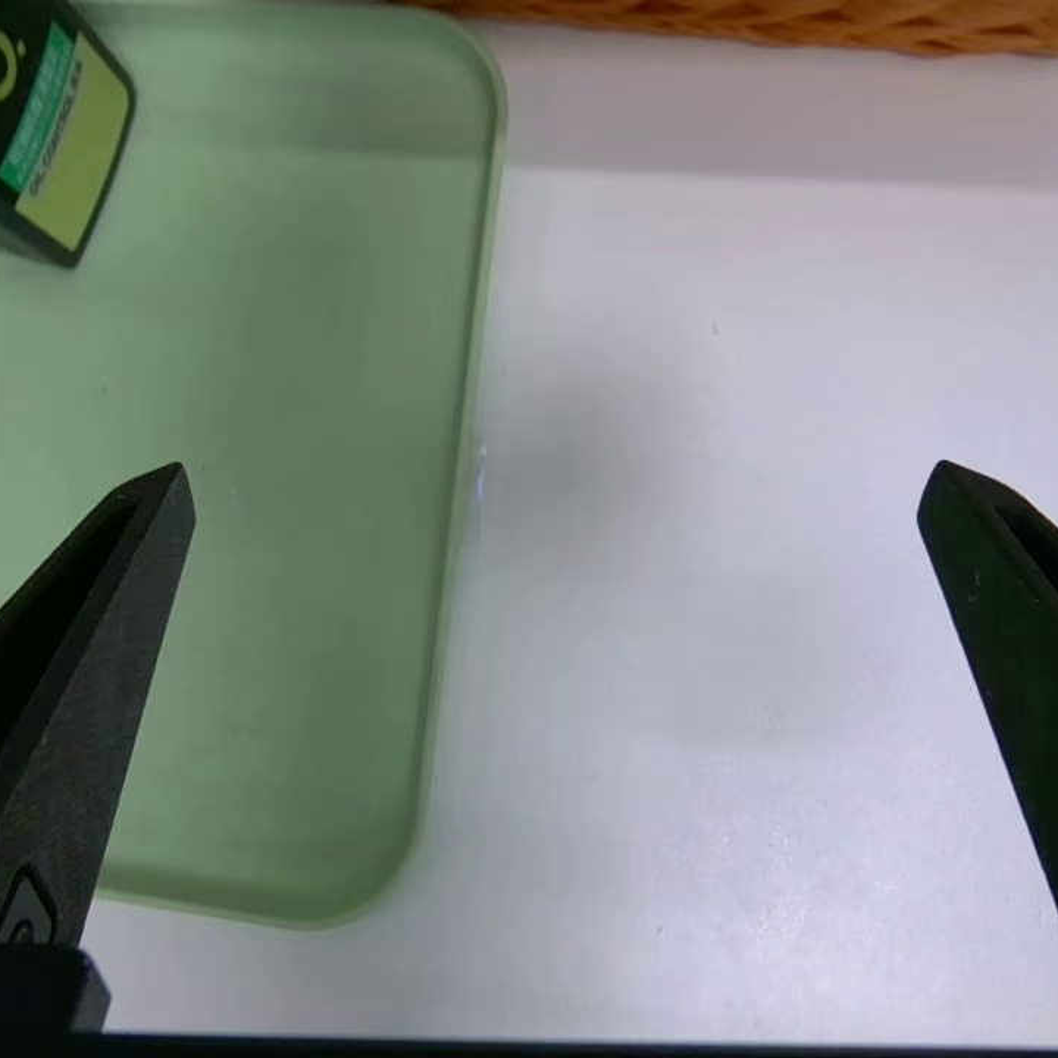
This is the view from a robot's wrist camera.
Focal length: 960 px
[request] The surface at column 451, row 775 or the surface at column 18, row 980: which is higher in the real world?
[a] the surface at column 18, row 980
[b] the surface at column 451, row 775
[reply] [a] the surface at column 18, row 980
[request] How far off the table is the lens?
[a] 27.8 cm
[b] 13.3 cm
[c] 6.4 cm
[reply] [a] 27.8 cm
